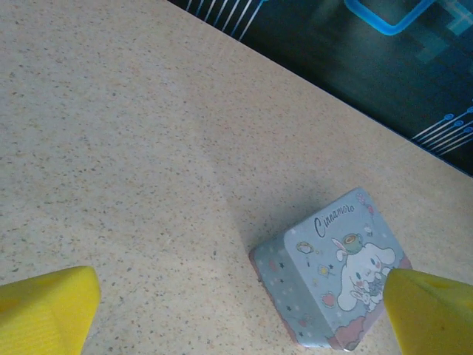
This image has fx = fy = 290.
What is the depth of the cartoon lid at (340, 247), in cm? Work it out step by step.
Physical size ~ 12.5 cm
Endpoints: (319, 212), (380, 312)
Size in the image = sqrt((380 - 319)**2 + (312 - 212)**2) = 117 px
Distance = focal length * physical size / size in the image = 290 * 12.5 / 117 = 31.0 cm
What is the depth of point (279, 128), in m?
0.49
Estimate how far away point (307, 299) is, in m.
0.29
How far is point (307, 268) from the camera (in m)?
0.29
